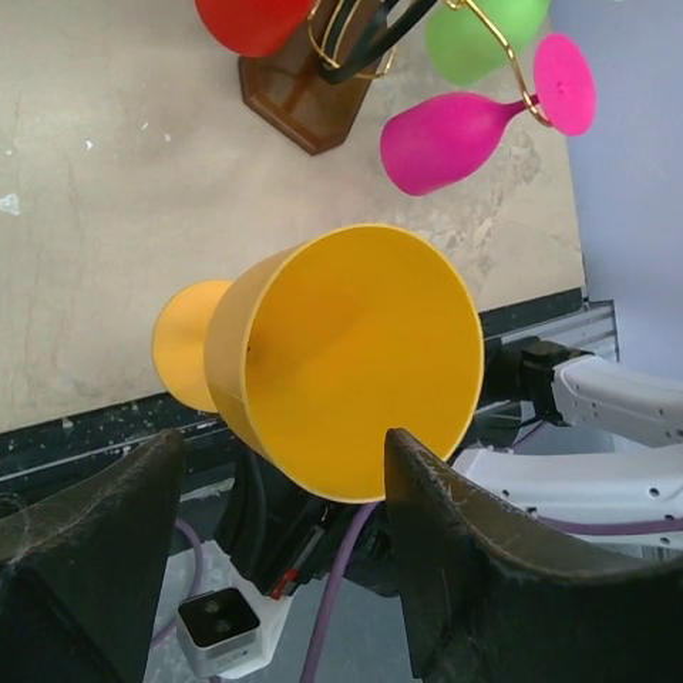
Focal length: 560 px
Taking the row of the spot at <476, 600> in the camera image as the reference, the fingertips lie above it.
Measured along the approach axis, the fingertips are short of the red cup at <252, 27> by 14.6 inches.
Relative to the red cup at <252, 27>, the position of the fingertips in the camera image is lower.
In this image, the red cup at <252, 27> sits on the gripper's left.
